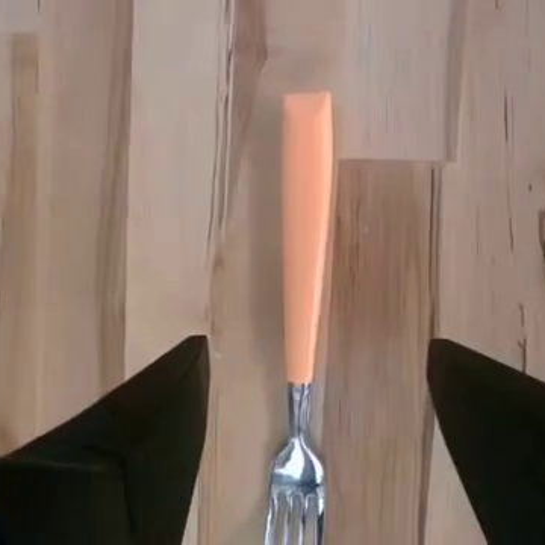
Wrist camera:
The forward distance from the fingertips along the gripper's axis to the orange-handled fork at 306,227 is 8.7 cm.
